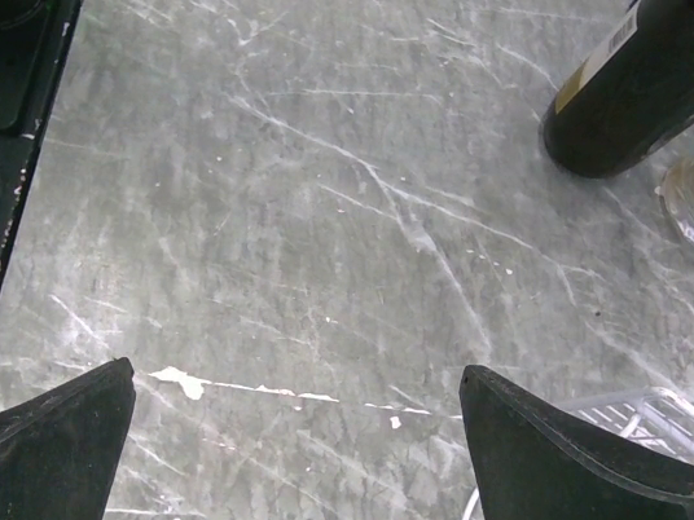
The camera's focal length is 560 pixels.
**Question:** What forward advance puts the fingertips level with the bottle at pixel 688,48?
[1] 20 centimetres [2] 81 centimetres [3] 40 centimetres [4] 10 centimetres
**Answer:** 1

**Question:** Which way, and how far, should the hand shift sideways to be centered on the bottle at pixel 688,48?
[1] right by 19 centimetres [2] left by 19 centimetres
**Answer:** 1

